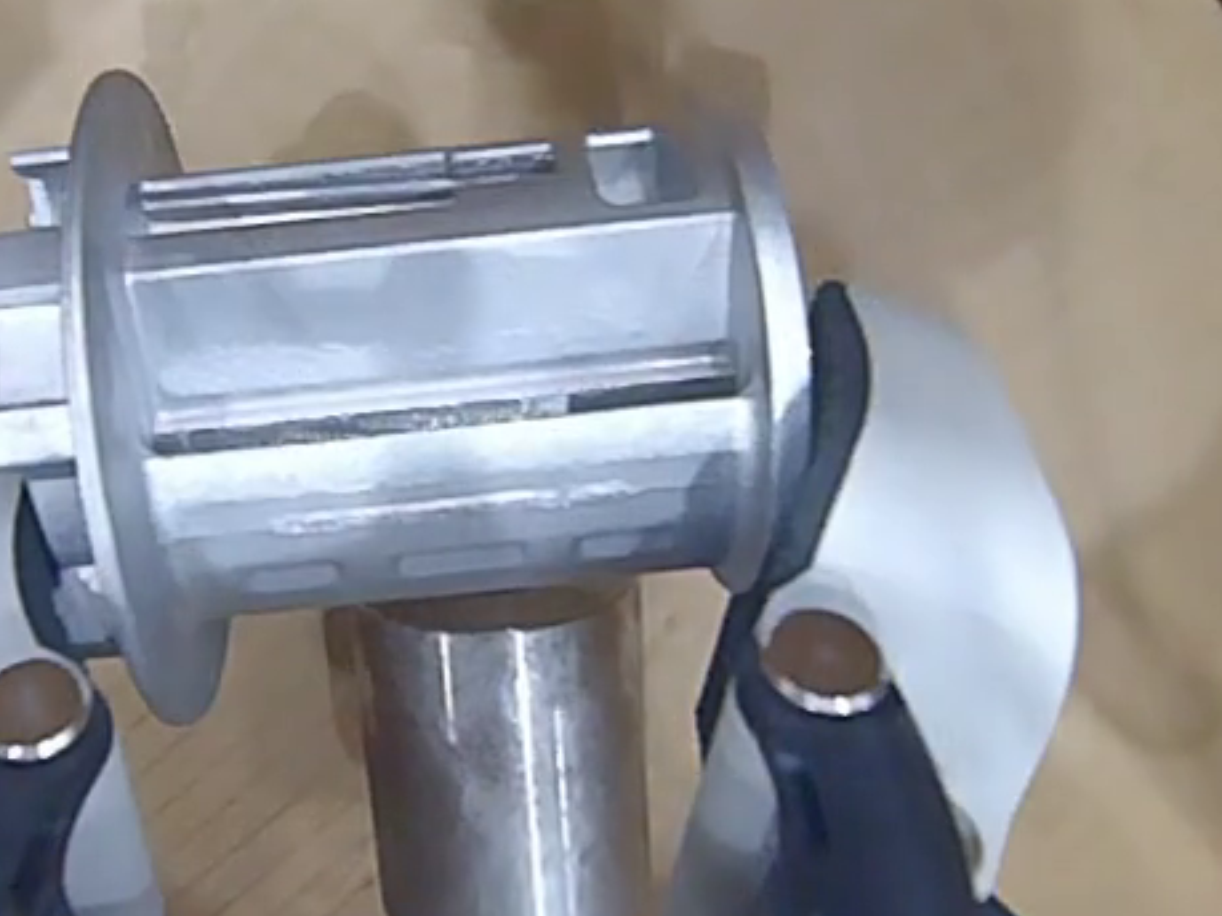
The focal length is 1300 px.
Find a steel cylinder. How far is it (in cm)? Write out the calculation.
Pixel: (491, 704)
Endpoints: (370, 801), (642, 772)
Apparent size = √((642 - 370)² + (801 - 772)²) = 274 px
Real size ≈ 3.3 cm
Depth = focal length · real size / apparent size = 1300 · 3.3 / 274 = 15.7 cm
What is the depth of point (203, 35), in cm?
17.0
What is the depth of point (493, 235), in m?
0.102
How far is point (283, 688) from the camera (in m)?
0.195
